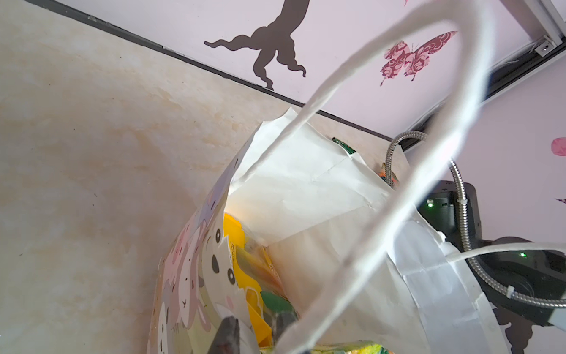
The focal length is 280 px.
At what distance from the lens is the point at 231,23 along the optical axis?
1.787ft

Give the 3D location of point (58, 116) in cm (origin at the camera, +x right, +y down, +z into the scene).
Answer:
(-29.4, -7.4, 34.0)

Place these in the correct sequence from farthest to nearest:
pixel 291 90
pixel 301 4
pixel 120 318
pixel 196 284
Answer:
pixel 291 90
pixel 301 4
pixel 120 318
pixel 196 284

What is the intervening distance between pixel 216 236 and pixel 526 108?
933mm

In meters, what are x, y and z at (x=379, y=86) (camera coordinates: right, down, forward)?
(0.255, -0.228, 0.790)

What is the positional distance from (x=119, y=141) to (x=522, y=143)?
3.042 ft

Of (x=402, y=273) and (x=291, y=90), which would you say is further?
(x=291, y=90)

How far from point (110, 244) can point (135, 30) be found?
0.39 m

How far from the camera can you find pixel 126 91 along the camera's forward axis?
41.9cm

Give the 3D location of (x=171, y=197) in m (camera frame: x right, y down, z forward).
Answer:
(-0.160, 0.026, 0.387)

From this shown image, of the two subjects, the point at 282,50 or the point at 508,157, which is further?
the point at 508,157

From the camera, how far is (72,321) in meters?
0.26

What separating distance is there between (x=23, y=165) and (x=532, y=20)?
101.4cm

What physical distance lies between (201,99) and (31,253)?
1.109 feet

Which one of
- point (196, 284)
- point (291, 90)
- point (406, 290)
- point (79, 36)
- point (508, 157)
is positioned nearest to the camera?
point (196, 284)

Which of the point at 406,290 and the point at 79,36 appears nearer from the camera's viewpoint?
the point at 406,290

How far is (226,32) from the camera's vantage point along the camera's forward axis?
55.6cm

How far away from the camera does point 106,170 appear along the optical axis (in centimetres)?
34.7

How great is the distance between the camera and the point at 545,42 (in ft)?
2.43

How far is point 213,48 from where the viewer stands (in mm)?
575

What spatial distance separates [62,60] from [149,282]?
32.5cm

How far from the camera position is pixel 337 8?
57.9 centimetres

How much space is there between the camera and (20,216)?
0.27 metres
